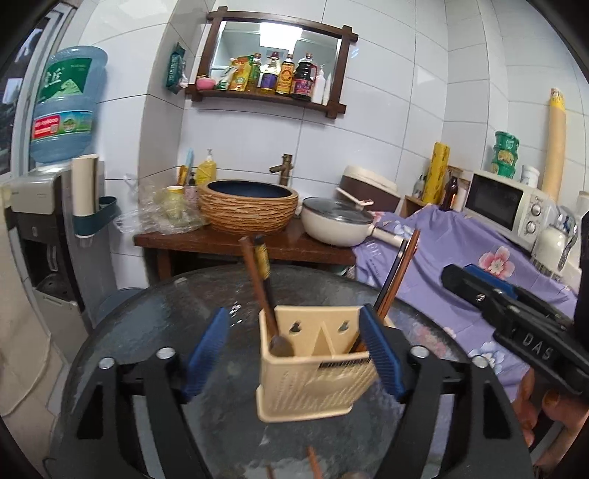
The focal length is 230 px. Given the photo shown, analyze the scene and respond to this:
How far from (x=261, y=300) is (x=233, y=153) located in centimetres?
97.4

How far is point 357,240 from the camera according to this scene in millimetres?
799

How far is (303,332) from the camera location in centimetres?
24.6

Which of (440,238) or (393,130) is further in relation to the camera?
(393,130)

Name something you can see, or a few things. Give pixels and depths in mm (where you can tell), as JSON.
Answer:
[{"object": "wooden spoon", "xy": [258, 287], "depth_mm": 210}, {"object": "round glass table", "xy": [158, 331]}, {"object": "gold band", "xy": [263, 265]}]

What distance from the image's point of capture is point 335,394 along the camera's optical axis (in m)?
0.217

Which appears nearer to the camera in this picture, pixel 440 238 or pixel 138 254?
pixel 138 254

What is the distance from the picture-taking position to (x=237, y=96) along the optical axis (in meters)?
0.846

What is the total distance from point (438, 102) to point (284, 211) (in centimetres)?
125.4

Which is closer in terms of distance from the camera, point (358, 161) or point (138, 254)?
point (138, 254)

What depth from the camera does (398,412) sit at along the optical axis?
25.7cm

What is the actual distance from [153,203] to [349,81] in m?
1.078

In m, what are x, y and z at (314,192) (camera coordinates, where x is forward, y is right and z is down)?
(1.150, 0.106, -0.288)

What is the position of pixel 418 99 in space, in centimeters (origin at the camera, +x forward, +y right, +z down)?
(97.8, 73.8, -88.0)

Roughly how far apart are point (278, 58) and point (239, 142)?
18.20 inches

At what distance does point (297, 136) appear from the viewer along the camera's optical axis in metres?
1.015

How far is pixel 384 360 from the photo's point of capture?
3.20 inches

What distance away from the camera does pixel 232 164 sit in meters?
1.024
